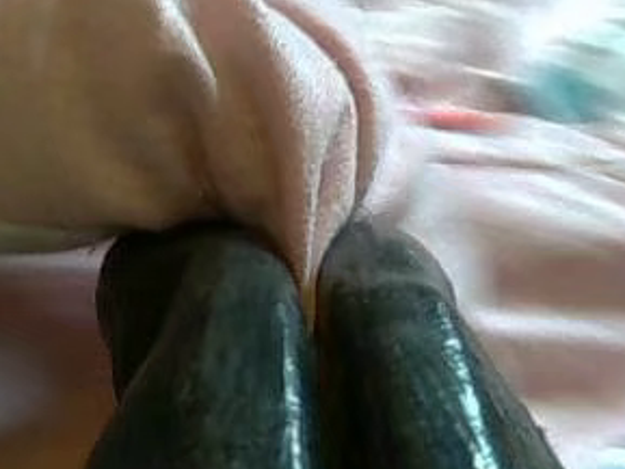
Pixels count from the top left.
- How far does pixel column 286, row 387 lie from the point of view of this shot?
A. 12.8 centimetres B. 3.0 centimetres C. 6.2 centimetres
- C. 6.2 centimetres
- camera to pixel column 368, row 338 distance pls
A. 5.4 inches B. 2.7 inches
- B. 2.7 inches
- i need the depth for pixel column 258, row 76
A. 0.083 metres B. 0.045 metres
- A. 0.083 metres
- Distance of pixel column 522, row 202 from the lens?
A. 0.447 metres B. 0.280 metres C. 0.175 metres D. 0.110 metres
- B. 0.280 metres
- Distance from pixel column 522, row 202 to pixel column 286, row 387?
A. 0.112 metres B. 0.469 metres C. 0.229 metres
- C. 0.229 metres
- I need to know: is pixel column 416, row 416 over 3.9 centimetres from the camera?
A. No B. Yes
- B. Yes
